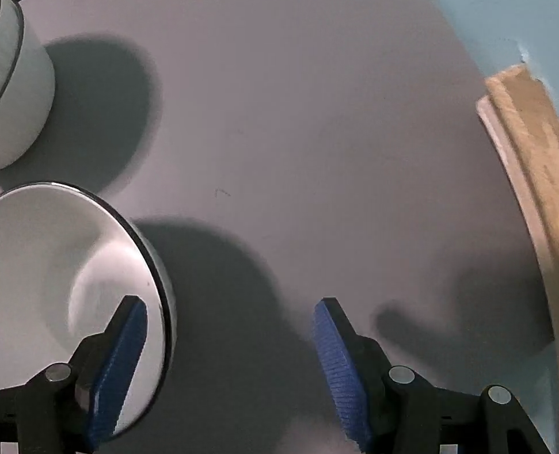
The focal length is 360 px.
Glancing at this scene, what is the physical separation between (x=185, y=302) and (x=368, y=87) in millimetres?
162

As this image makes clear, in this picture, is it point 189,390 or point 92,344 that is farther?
point 189,390

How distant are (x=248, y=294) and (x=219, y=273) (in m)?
0.019

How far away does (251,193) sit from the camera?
0.625 feet

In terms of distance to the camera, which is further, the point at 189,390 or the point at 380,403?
the point at 189,390

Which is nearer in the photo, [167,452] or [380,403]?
[380,403]

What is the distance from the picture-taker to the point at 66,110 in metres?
0.189

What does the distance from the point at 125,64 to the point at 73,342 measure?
6.92 inches

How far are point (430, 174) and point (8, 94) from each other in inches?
9.17

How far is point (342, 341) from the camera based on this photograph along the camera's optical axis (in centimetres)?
9.6

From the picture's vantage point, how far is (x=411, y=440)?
59 millimetres

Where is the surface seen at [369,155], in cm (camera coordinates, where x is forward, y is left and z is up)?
(19.4, -5.1, 4.0)

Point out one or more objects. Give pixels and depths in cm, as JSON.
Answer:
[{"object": "bowl", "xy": [59, 293], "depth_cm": 17.8}]

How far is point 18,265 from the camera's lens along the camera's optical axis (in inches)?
6.02

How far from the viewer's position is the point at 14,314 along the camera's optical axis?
0.491 feet

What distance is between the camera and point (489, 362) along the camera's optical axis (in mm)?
190

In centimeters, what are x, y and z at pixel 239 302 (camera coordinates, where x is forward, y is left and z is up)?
(18.7, 2.1, -4.1)

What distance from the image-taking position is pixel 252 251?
0.189 m
